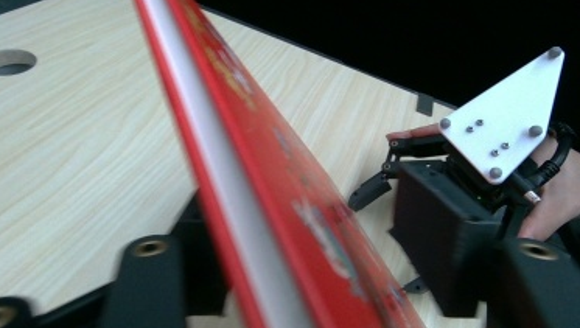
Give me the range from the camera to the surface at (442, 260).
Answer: 7.7cm
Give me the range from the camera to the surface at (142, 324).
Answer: 5.1cm
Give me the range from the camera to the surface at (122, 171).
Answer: 28.9cm
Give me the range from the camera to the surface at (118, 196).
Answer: 27.3cm
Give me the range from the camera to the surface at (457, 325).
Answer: 25.4cm
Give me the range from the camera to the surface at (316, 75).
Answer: 45.1cm
